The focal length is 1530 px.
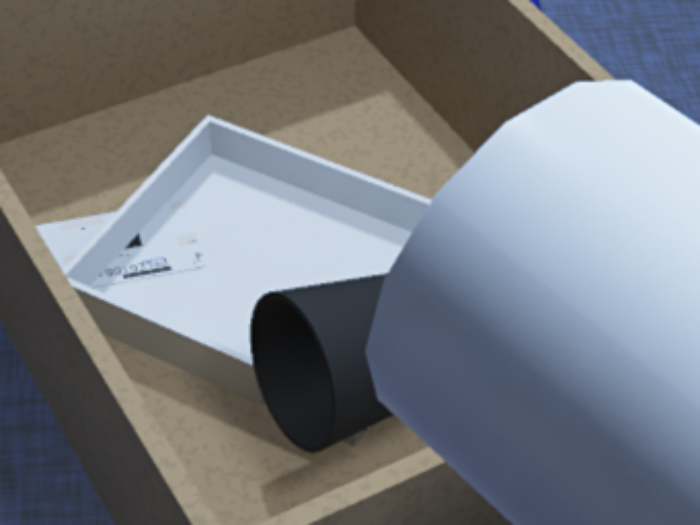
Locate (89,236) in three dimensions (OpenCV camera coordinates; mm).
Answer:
(-143, -14, 833)

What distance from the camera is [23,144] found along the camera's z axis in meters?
0.89

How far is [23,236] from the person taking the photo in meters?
0.67

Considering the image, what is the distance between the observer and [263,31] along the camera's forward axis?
94.2cm

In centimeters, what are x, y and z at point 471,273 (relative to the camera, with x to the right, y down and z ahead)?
(2.3, 0.2, 29.5)

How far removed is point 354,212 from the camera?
0.85 m

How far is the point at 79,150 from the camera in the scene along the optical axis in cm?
88.8

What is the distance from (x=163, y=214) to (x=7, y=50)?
0.417 ft

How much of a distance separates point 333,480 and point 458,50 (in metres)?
0.28

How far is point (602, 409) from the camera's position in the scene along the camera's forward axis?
0.28 meters

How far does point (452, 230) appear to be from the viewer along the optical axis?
0.30m

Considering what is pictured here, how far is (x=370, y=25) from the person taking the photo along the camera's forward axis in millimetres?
959

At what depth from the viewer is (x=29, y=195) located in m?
0.86

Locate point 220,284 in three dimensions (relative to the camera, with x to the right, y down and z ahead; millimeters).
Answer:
(-69, 11, 812)
